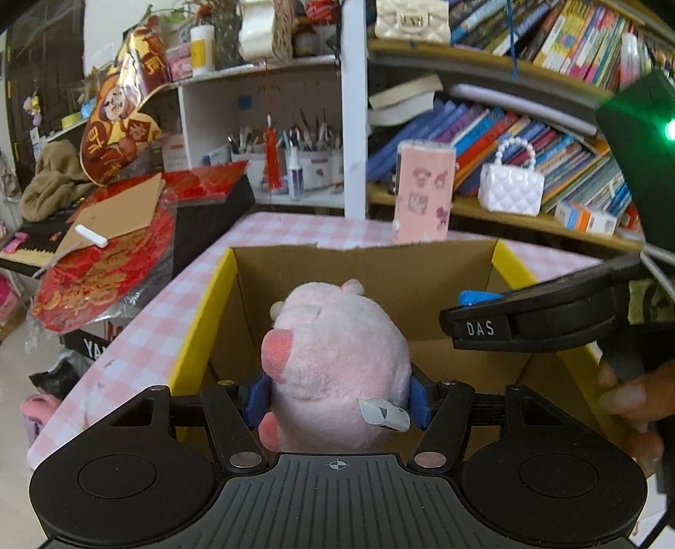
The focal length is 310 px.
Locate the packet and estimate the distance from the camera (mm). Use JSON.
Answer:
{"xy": [424, 191], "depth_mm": 400}

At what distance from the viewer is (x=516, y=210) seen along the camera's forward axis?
19.45 inches

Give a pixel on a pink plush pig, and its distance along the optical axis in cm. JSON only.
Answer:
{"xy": [337, 338], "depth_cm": 11.2}

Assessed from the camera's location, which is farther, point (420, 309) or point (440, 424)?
point (420, 309)

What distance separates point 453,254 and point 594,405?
0.17m

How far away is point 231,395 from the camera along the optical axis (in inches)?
3.69

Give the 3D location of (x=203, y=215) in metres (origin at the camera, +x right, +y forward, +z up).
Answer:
(-0.238, 0.505, 0.132)

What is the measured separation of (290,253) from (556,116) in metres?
0.55

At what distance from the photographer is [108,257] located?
0.43 meters

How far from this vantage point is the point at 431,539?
3.8 centimetres

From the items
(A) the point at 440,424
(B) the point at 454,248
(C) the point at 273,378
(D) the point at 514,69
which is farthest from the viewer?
(D) the point at 514,69

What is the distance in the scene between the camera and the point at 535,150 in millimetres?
473

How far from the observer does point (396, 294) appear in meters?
0.28

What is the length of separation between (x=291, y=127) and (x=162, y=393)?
759 mm

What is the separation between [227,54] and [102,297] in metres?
0.56

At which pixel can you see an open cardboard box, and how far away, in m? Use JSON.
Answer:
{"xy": [379, 275], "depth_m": 0.265}

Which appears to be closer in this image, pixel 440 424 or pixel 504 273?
pixel 440 424

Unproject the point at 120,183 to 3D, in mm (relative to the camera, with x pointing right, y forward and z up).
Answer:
(-558, 629, 274)

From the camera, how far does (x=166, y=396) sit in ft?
0.27

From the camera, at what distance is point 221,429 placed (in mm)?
70
